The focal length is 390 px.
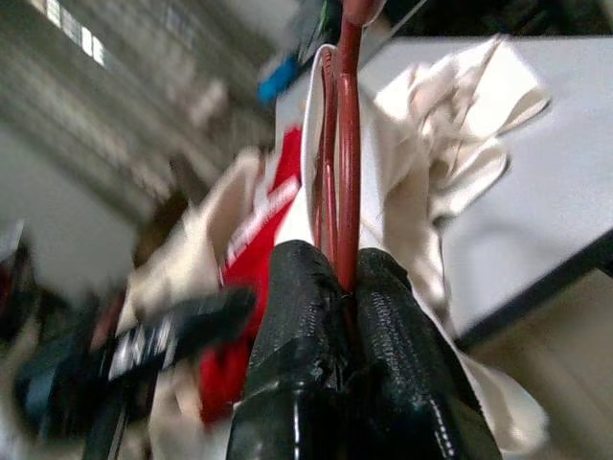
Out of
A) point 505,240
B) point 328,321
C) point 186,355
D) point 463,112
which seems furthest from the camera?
point 463,112

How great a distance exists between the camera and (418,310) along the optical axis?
0.222 ft

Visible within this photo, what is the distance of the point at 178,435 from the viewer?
0.987 feet

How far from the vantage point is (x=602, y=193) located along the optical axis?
0.619 feet

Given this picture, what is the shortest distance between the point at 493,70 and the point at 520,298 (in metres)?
0.21

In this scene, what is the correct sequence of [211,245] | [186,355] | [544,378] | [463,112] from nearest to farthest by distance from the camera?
[186,355], [463,112], [211,245], [544,378]

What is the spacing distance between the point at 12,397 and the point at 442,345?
172 mm

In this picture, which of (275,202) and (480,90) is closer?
(480,90)

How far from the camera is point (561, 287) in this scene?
0.18 meters

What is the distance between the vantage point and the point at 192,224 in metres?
0.42

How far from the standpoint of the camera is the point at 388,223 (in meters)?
0.23

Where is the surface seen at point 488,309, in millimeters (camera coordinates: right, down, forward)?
(89, 41, 190)

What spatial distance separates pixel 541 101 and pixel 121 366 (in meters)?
0.30

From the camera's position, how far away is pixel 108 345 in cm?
16.6

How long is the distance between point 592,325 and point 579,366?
0.10m

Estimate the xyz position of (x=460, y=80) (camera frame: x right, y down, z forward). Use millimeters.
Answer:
(119, -115, 301)

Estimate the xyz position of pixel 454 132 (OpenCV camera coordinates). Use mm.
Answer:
(109, -71, 288)

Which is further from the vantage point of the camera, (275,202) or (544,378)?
(544,378)

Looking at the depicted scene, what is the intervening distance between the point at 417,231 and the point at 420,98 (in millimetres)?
113

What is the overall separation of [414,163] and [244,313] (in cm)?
15.2

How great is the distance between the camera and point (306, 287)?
0.223 feet

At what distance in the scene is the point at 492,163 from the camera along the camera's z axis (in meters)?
0.25

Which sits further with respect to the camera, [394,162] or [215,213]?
[215,213]
